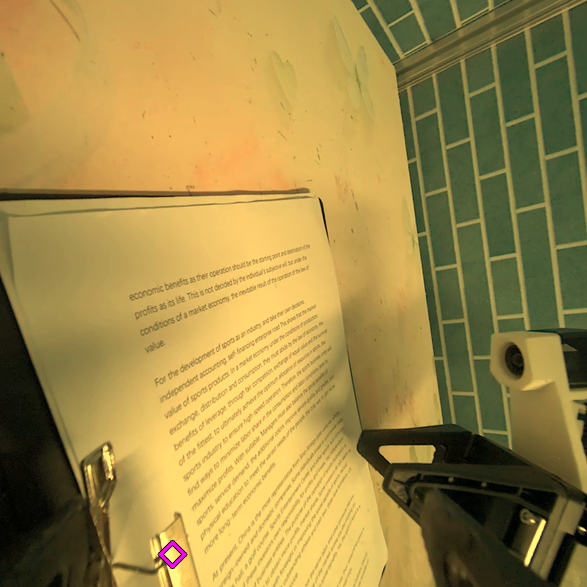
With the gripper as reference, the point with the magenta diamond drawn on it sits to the left.
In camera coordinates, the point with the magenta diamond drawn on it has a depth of 13.1 centimetres.
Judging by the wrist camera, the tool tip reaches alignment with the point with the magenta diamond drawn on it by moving down.
